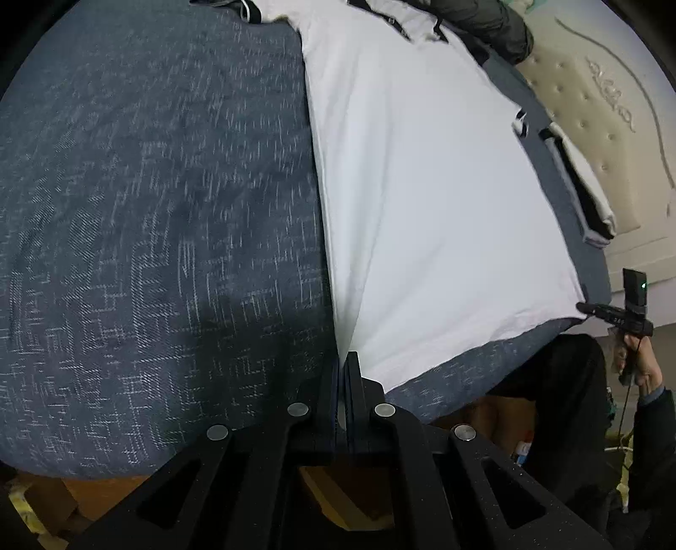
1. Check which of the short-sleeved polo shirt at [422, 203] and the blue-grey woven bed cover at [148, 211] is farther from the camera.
the short-sleeved polo shirt
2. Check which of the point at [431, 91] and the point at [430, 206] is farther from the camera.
the point at [431, 91]
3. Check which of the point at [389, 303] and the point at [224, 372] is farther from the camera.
the point at [389, 303]
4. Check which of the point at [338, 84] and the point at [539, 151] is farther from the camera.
the point at [539, 151]
